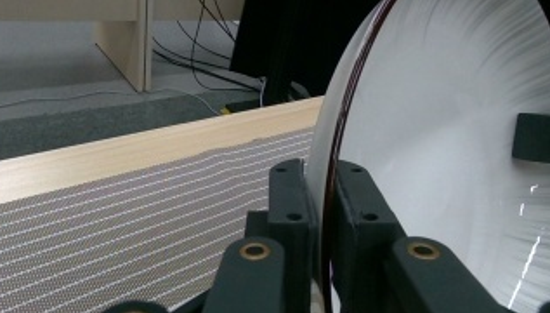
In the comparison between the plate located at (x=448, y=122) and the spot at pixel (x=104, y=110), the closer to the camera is the plate located at (x=448, y=122).
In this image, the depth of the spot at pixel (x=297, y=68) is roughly 1.62 m.
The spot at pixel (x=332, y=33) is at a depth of 1.43 m.
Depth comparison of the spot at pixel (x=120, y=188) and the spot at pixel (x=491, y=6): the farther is the spot at pixel (x=120, y=188).
